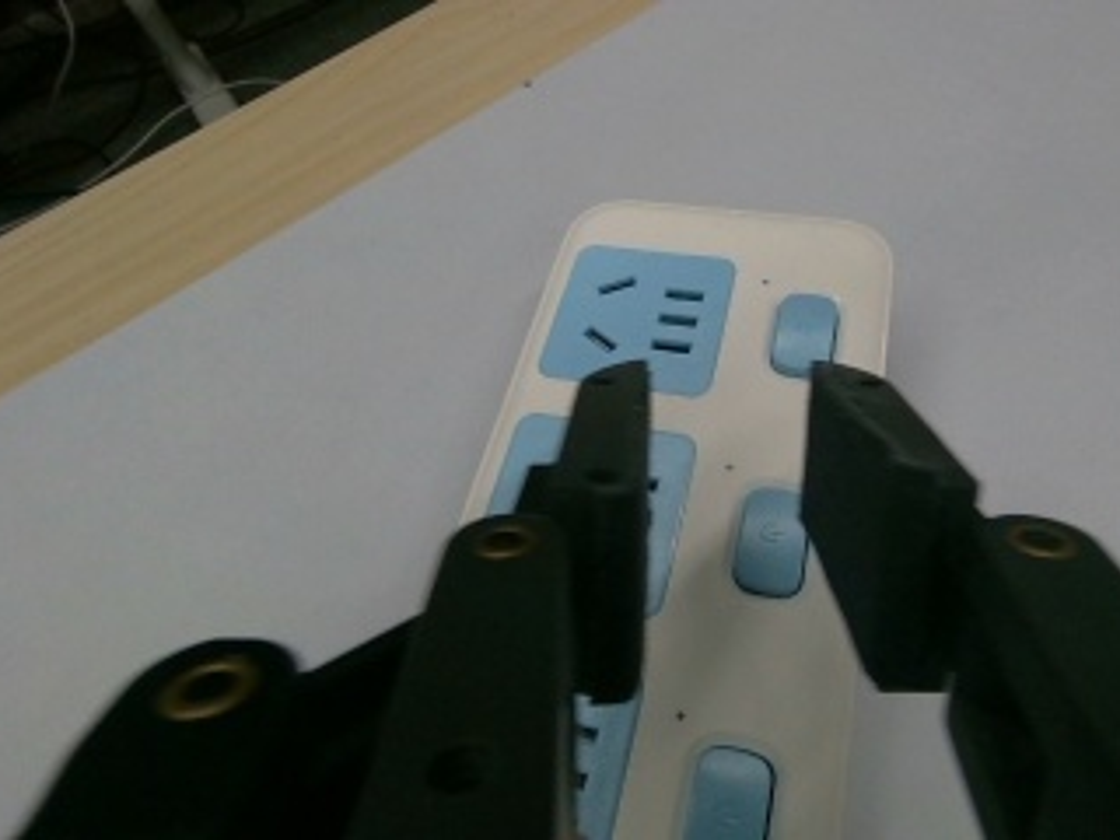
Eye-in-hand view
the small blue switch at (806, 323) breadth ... 0.5 inches
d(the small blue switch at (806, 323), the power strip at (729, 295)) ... 0.7 inches
